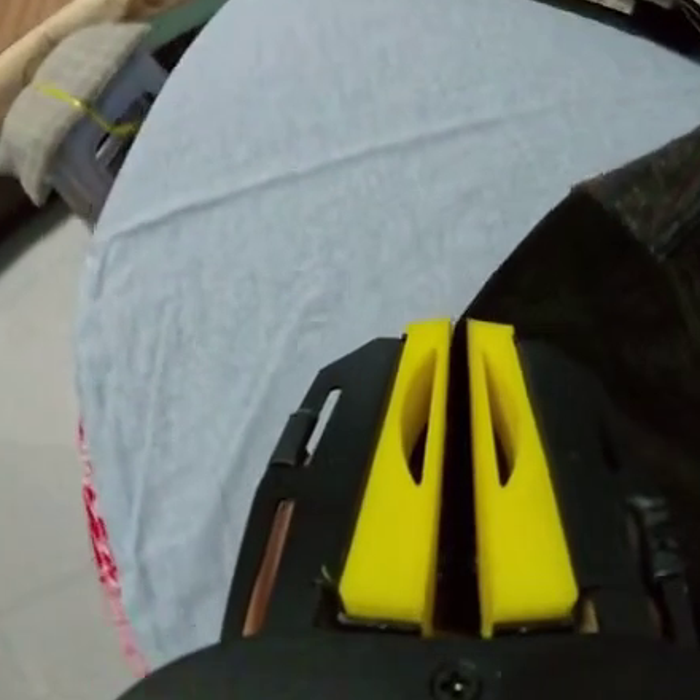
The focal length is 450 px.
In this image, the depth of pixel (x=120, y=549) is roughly 0.18 m.
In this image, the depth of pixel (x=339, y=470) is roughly 0.08 m.
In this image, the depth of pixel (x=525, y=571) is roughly 0.06 m.
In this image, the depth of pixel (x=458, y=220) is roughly 0.19 m.
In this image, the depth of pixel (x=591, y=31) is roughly 0.21 m.
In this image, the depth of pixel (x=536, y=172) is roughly 0.19 m.
